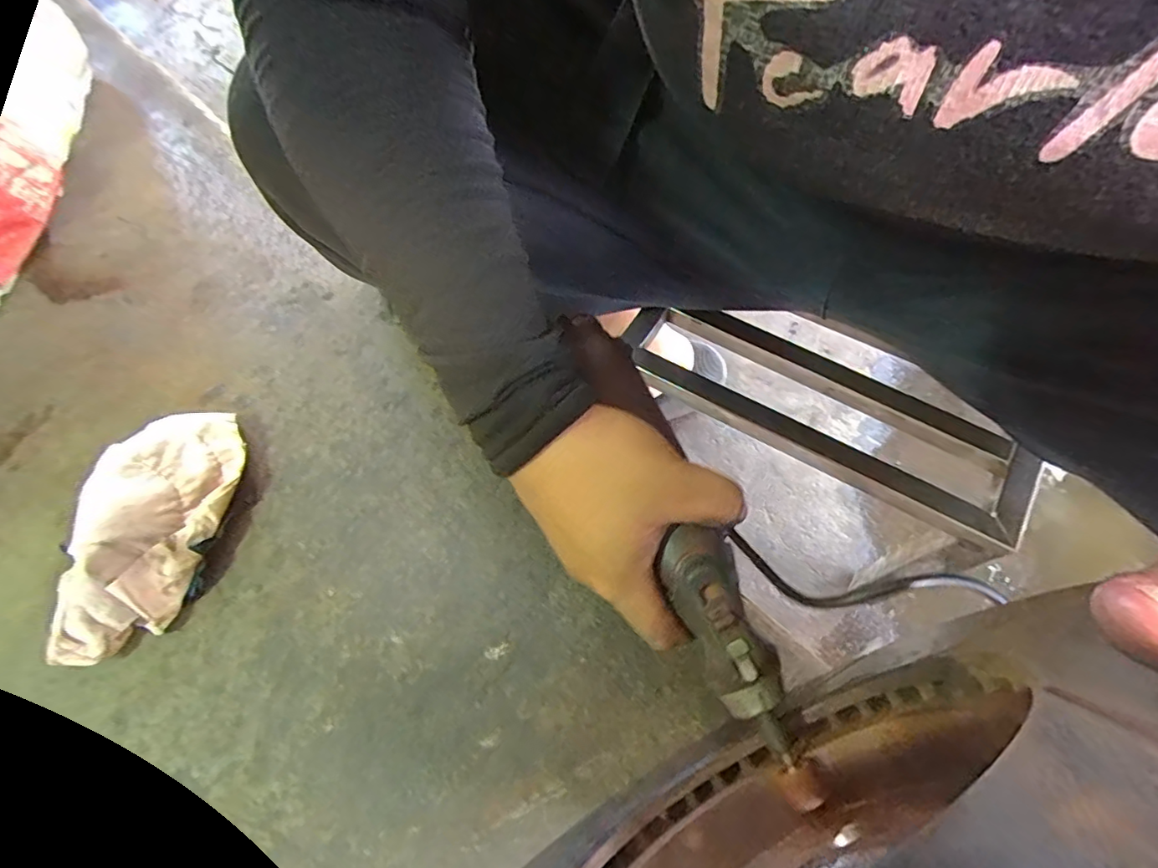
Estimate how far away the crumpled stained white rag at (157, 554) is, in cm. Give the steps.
Endpoints: (193, 411), (84, 667)
Actual size ≈ 17.6 cm
Size in pixels = √((193 - 84)² + (667 - 411)²) = 278 px
Focal length ≈ 540 px
Depth = focal length × actual size / size in pixels = 540 × 17.6 / 278 = 34.2 cm
